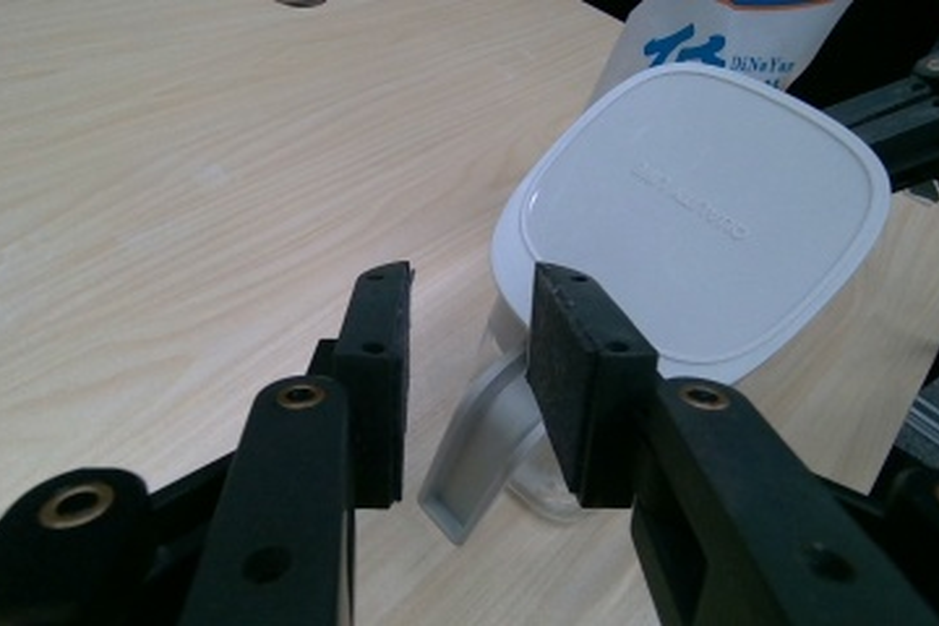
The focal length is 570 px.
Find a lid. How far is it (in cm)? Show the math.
Position in the image: (705, 194)
Edges: (545, 154), (830, 296)
Apparent size = sqrt((830 - 545)^2 + (296 - 154)^2) = 318 px
Real size: about 8.4 cm
Distance from the camera = focal length * real size / apparent size = 570 * 8.4 / 318 = 15.1 cm
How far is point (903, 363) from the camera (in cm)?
30.5
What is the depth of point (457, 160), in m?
0.357
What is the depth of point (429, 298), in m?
0.281
